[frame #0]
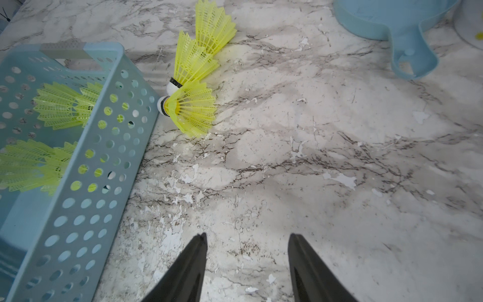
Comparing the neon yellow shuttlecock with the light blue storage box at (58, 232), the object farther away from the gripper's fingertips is the neon yellow shuttlecock.
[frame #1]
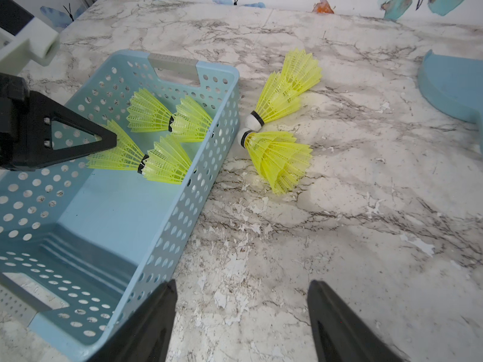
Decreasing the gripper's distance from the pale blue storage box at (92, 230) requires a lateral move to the left.
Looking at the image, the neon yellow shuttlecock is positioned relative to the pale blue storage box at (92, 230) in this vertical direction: up.
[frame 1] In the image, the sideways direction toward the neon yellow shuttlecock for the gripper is left.
